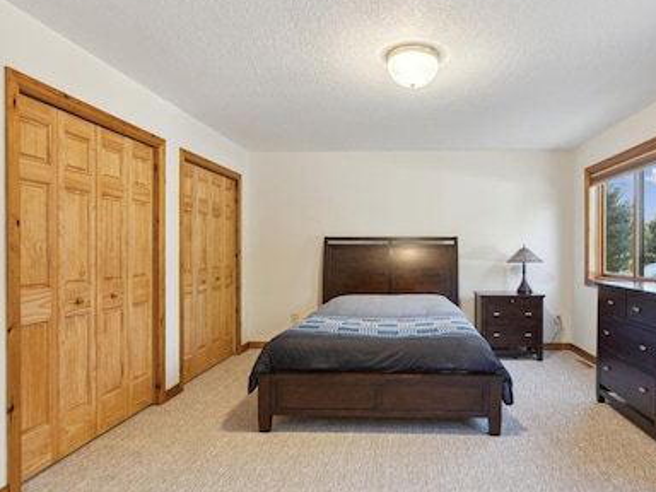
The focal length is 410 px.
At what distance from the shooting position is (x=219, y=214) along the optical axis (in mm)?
4711

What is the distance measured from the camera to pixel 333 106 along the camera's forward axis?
3.55 meters

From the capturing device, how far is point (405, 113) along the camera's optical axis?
11.8 ft

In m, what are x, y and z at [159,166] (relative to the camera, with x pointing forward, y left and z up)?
(3.58, 1.30, 0.63)

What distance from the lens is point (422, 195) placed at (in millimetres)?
4918

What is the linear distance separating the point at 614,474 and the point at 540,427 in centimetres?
62

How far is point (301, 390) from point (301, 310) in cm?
243

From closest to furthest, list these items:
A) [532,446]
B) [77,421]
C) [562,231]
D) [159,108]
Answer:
1. [532,446]
2. [77,421]
3. [159,108]
4. [562,231]

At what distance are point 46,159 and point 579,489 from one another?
3405 mm

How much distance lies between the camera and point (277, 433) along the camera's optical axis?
2826mm

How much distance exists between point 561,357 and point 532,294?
2.66 ft

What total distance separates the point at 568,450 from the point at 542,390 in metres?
1.08

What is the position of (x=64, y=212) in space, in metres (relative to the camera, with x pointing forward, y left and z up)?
(2.72, 1.51, 0.19)

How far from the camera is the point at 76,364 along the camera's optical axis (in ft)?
9.18

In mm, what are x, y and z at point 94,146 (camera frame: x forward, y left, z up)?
(2967, 1463, 642)

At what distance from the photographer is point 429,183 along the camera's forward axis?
16.1ft

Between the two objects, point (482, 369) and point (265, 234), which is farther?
point (265, 234)

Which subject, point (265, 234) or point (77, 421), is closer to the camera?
point (77, 421)

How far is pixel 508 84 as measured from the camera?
2.83m

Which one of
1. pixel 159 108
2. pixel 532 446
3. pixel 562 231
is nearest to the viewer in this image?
pixel 532 446

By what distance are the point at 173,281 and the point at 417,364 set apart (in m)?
2.26

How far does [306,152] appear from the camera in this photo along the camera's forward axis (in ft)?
17.1
